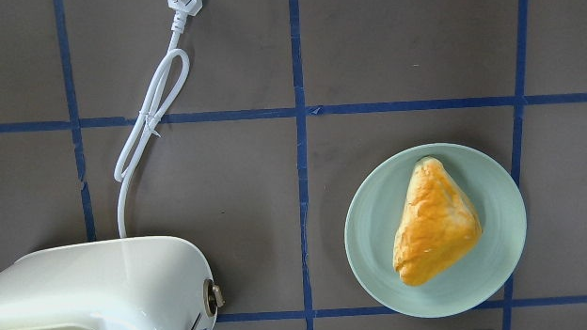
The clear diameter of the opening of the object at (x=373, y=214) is 19 centimetres.
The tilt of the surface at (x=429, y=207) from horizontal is 18°.
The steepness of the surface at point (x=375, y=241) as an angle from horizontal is 11°.
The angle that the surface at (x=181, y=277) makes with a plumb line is 3°.
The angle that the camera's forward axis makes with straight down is 10°.
